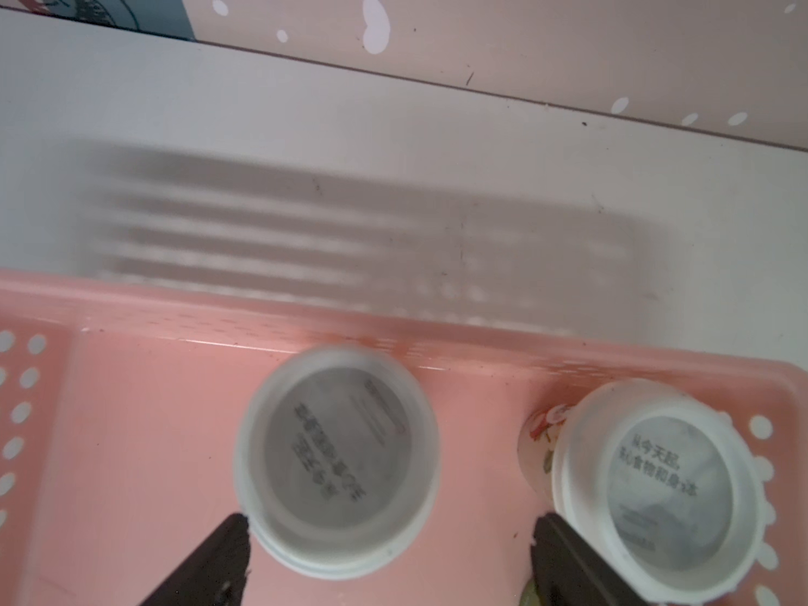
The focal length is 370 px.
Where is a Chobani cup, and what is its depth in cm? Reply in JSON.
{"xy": [336, 465], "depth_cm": 11.8}
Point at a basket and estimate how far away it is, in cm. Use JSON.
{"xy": [57, 399], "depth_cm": 17.5}
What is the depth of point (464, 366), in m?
0.20
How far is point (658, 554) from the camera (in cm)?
12.4
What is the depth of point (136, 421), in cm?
18.4
